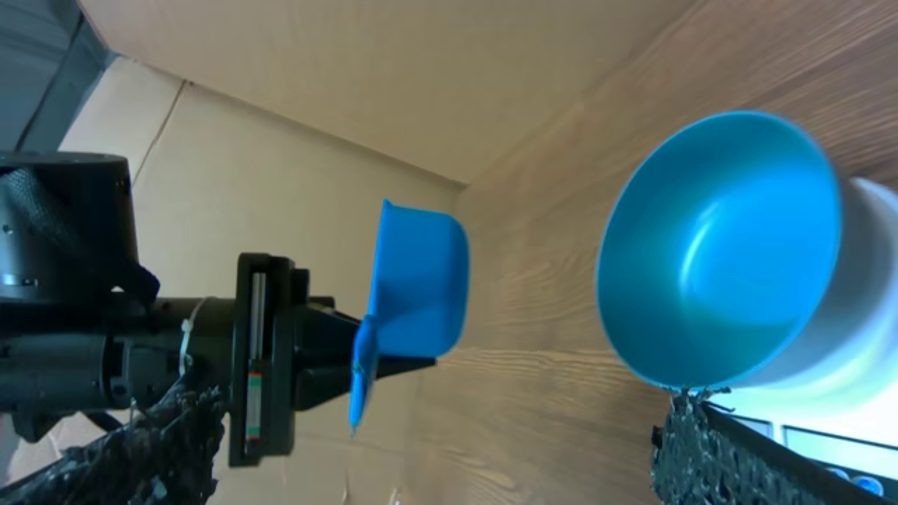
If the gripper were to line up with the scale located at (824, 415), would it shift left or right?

right

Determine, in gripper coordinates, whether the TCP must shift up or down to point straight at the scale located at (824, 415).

down

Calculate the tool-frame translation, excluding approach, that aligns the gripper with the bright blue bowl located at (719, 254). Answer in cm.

right by 19.4cm, down by 6.5cm

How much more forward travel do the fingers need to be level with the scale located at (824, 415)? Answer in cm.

roughly 12.1cm

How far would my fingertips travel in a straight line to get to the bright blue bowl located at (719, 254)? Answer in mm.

roughly 302mm

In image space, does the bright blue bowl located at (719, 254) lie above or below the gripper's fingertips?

above

